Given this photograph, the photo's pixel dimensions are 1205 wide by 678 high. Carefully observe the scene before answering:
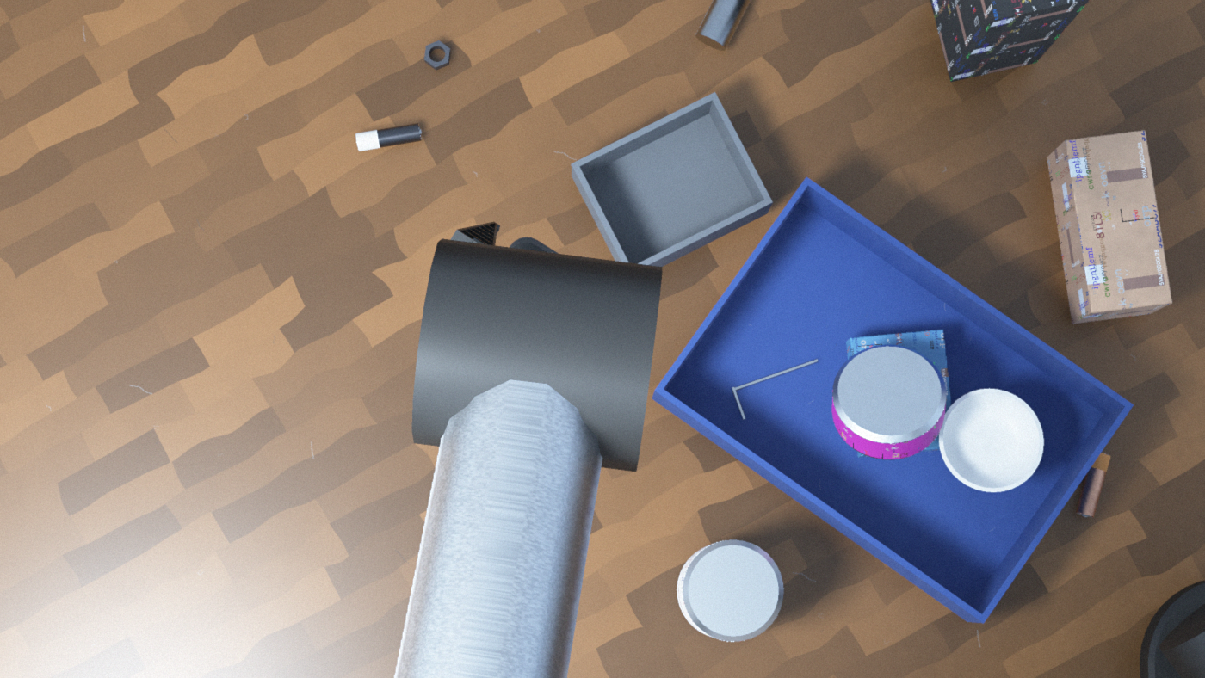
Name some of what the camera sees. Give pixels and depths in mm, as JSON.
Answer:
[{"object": "hex key", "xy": [765, 379], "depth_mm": 1795}, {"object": "bin", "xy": [671, 186], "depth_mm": 1814}]

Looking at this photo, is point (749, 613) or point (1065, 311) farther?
point (1065, 311)

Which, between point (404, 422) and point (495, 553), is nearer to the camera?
point (495, 553)

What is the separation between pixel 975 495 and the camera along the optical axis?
179.0 cm

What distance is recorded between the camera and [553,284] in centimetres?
115.9

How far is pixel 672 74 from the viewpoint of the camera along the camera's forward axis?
1.827 meters

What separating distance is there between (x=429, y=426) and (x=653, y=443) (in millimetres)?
642

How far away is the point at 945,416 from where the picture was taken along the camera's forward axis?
1.745 m

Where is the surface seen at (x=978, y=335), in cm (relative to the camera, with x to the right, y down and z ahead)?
(29.5, -0.2, 180.3)

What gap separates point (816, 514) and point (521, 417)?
0.682 meters

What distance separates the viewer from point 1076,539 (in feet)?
5.871

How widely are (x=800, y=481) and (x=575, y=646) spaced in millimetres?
217

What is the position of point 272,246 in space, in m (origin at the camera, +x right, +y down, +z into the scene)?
(-0.260, -0.073, 1.810)

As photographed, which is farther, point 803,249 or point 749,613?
point 803,249

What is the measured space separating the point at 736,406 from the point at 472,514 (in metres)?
0.698

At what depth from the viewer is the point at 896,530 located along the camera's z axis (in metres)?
1.786

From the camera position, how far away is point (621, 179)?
71.45 inches

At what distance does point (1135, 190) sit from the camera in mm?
1746
